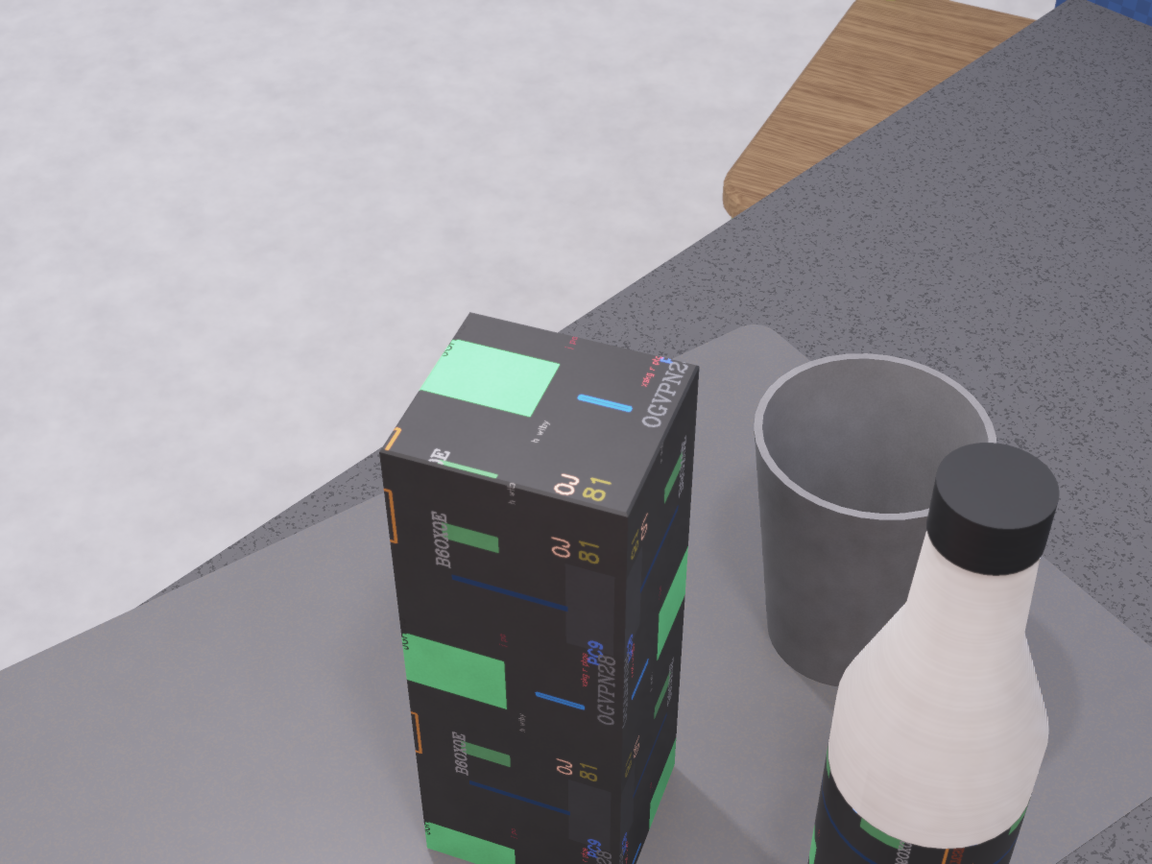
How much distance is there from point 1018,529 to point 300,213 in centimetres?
188.5

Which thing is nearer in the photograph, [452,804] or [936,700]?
[936,700]

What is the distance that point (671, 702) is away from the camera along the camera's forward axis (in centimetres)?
58.4

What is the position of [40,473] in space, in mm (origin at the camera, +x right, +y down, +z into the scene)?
(-596, 47, 1846)

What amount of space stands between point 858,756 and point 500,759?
13.3 centimetres

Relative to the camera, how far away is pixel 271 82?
7.979 feet

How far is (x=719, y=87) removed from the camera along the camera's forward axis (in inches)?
95.08

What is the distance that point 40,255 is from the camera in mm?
2133

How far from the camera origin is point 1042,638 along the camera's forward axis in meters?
0.669

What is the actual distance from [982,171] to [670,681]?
449 millimetres

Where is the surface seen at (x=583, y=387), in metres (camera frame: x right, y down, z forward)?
(0.002, -0.013, 0.479)

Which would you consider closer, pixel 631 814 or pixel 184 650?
pixel 631 814

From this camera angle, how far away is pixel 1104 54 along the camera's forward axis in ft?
3.262

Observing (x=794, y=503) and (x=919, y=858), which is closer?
(x=919, y=858)

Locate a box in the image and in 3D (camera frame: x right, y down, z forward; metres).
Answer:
[542, 589], at (-0.010, 0.045, 0.476)

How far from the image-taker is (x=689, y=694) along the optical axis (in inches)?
25.59

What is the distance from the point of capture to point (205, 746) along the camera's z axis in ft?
2.077

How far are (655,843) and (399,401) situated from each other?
1.361 meters
